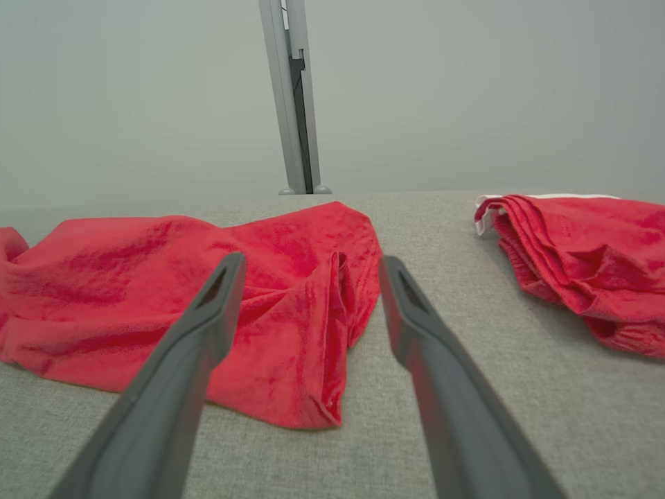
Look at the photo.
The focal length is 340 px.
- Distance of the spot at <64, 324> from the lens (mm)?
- 199 mm
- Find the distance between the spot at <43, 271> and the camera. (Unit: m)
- 0.222 m
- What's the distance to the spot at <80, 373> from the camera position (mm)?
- 197 mm
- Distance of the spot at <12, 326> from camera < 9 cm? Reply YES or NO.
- NO
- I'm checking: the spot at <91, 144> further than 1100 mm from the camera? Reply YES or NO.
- NO
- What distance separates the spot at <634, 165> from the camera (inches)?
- 25.0 in
